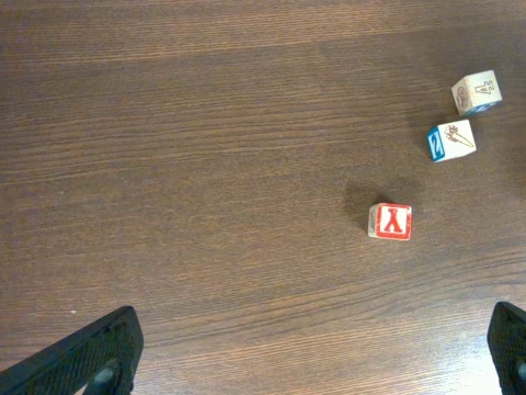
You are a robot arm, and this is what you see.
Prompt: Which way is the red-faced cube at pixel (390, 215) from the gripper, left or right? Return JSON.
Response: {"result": "right"}

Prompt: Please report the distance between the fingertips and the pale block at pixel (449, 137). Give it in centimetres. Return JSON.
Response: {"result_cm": 27}

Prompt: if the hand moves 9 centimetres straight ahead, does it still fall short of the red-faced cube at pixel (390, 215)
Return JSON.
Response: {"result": true}

